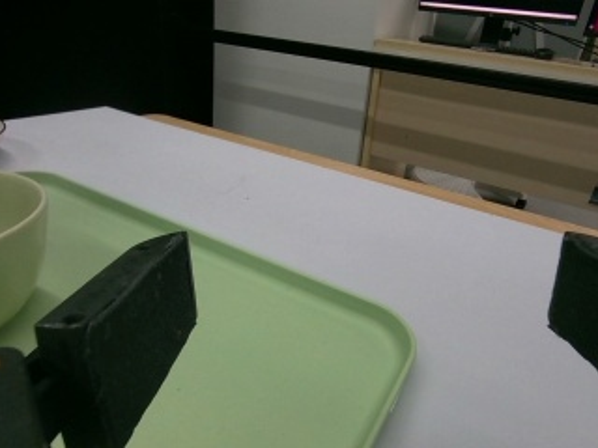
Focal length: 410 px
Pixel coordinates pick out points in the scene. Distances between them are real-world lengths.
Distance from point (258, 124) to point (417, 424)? 163.6 centimeters.
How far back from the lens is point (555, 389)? 20.0 centimeters.
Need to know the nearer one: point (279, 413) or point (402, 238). Point (279, 413).
